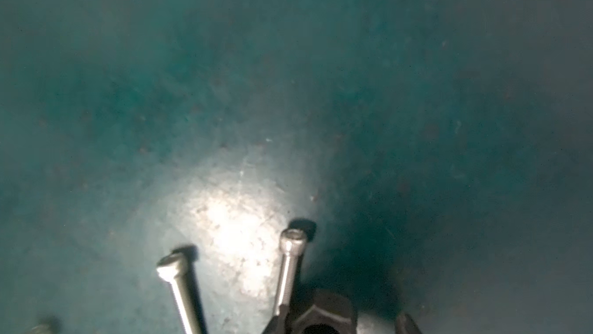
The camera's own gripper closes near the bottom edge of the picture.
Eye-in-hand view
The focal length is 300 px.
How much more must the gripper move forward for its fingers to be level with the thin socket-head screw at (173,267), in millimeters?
11 millimeters along the approach axis.
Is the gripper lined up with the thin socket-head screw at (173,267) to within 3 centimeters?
No.
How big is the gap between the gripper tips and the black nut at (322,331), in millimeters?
My estimate: 6 millimeters.
